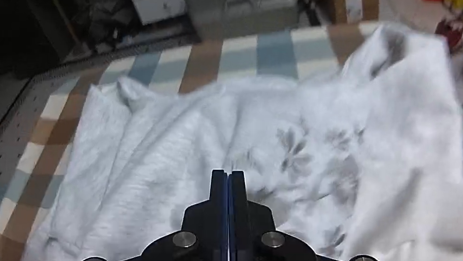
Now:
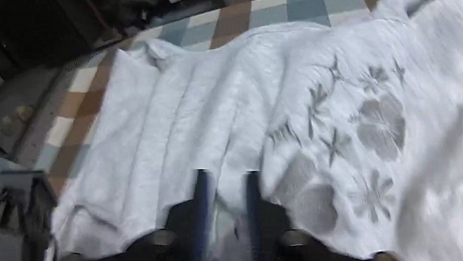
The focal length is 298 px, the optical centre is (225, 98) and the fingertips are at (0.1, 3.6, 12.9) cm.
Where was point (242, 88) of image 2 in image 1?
[209, 140]
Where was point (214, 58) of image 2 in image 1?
[183, 105]
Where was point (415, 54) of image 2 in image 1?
[375, 116]
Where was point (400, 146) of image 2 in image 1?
[353, 205]
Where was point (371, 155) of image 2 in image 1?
[325, 210]
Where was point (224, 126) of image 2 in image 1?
[191, 177]
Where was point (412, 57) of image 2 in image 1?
[372, 119]
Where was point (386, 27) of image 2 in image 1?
[349, 90]
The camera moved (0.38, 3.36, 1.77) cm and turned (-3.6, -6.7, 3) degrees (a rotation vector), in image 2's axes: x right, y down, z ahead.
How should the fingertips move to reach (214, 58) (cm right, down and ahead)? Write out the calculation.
Match in image 1: (183, 105)
Lens distortion: small
With the camera's turn undone = (183, 105) rotated by (3.6, 6.7, -3) degrees = (218, 88)
Disparity in y = 88 - 58 = 30 px
Pixels from centre = 88 - 98 = -10 px
Depth = (focal length · move down - pixels from centre · move ahead) / disparity = (298 · 3.36 - (-10) · 1.77) / 30 = (1001.28 - (-17.7)) / 30 = 1018.98 / 30 = 34.0 cm
Right of the camera = (x - centre x) · depth / focal length = (214 - 225) · 34.0 / 298 = -1.3 cm
Down from the camera = (y - centre y) · depth / focal length = (58 - 98) · 34.0 / 298 = -4.6 cm
Offset = (right, down, depth) - fingertips = (-1.3, -4.6, 34.0) - (0.1, 3.6, 12.9) = (-1.4, -8.2, 21.1) cm
If I closed now, would that point be between the fingertips? no
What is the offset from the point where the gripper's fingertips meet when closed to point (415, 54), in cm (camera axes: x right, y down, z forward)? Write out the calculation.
Match in image 1: (375, 116)
Lens distortion: too large to triangulate
Depth by eye ≈ 23.9 cm
Right of the camera ≈ 18.2 cm
Down from the camera ≈ -4.3 cm
Offset = (right, down, depth) - fingertips = (18.2, -4.3, 23.9) - (0.1, 3.6, 12.9) = (18.1, -7.9, 11.0) cm
If I closed now, would that point be between the fingertips? no
